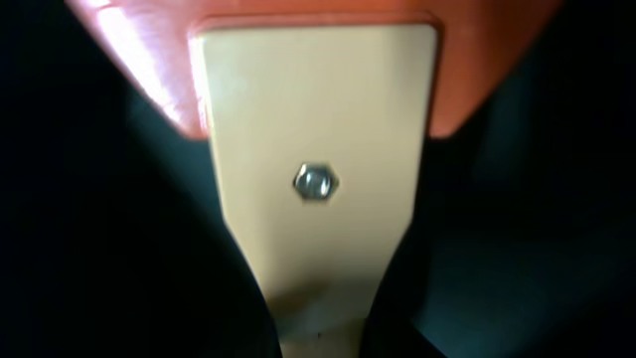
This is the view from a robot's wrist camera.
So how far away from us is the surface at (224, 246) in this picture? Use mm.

Estimated at 141 mm.

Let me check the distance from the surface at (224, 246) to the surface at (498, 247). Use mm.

The distance is about 110 mm.

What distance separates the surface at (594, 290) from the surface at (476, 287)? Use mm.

About 40 mm apart.

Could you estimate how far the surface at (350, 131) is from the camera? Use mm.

60 mm, roughly.

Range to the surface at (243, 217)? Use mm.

It's 68 mm away.

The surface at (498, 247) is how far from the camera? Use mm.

I'd estimate 117 mm.

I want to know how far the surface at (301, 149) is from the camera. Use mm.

Somewhere near 62 mm.

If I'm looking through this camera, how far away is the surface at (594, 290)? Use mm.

115 mm.

